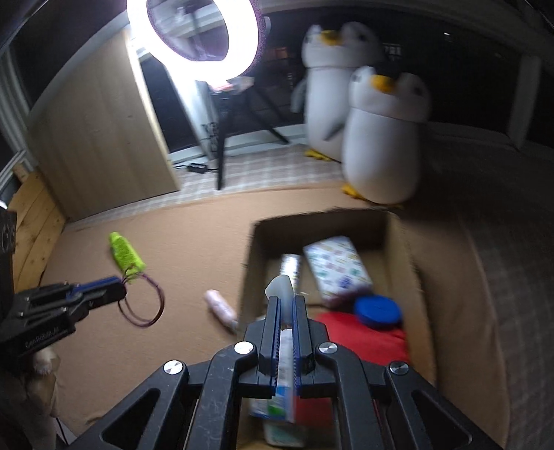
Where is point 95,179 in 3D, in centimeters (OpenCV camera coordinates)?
(-51.2, -14.0, 48.6)

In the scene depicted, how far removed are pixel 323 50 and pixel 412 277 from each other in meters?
0.347

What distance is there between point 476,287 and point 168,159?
59.9 cm

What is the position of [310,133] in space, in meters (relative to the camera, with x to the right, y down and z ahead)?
(0.063, -0.179, 0.418)

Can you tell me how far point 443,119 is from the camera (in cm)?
43.3

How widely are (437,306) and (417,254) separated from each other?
0.076 metres

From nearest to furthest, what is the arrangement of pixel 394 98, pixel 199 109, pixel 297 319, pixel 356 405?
pixel 356 405, pixel 297 319, pixel 394 98, pixel 199 109

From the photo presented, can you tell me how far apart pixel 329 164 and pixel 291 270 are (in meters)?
0.249

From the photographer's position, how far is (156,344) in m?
0.257

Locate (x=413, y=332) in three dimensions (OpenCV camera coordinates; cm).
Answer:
(12.4, 9.6, 16.2)

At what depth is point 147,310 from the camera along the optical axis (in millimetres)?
297

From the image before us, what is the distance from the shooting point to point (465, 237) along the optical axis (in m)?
0.254

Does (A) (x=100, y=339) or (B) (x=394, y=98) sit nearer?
(B) (x=394, y=98)

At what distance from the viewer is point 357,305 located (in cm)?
21.4

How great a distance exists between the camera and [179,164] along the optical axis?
0.568 meters

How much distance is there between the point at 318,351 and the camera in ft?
0.227

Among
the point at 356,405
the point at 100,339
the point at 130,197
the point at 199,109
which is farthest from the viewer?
the point at 130,197

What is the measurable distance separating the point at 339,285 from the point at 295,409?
0.133m

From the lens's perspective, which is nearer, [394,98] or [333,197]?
[394,98]

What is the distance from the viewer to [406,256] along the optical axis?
0.198 metres

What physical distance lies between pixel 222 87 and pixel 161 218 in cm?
28.6

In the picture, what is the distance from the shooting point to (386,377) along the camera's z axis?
0.176 ft
